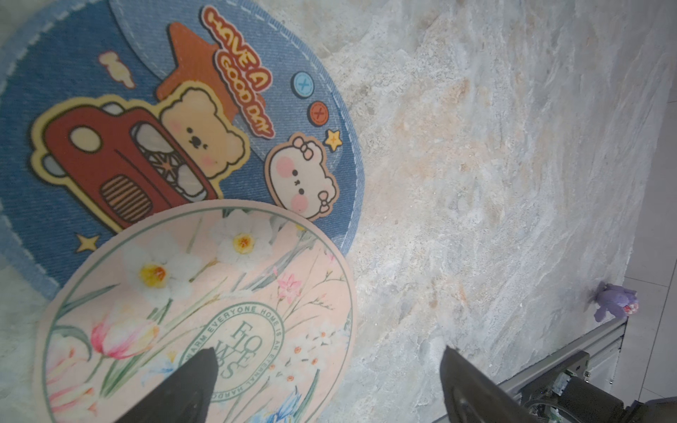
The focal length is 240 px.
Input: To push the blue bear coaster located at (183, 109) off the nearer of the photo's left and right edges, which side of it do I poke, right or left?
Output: right
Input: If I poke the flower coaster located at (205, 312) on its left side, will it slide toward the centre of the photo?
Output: yes
